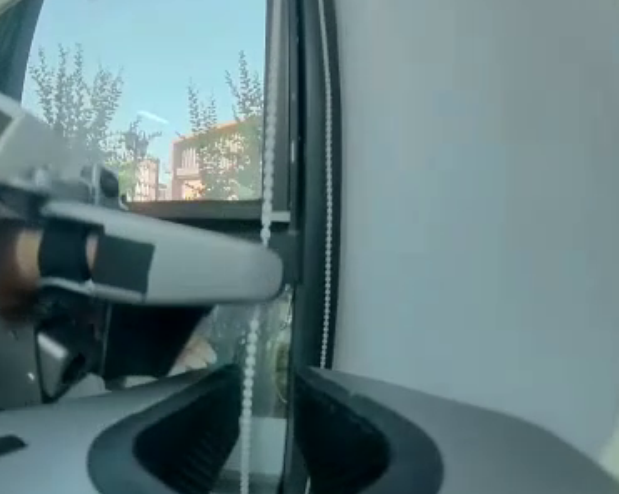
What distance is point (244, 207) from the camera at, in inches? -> 10.7
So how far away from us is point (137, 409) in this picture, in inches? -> 2.1
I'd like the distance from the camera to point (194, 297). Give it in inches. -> 3.5
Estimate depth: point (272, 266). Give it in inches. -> 4.0
